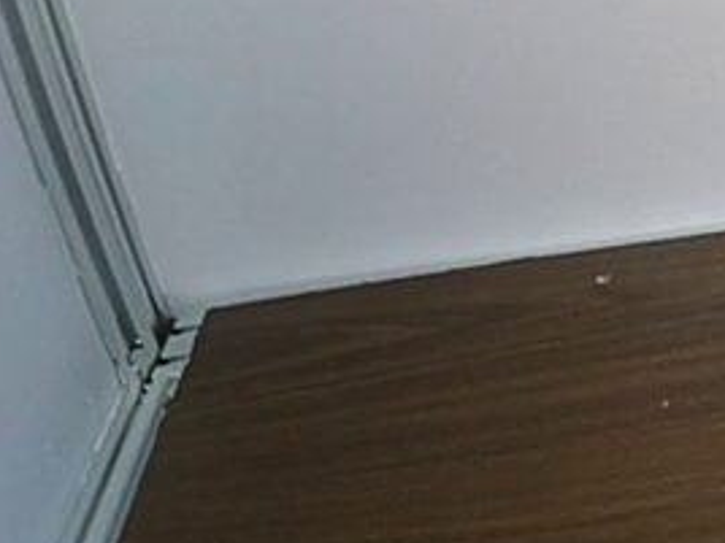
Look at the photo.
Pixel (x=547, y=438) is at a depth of thirty-two centimetres.
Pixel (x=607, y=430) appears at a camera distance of thirty-two centimetres.
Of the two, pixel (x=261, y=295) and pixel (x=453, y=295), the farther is pixel (x=261, y=295).
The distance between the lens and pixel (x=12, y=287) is forty-one centimetres.
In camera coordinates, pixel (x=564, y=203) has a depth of forty-six centimetres.
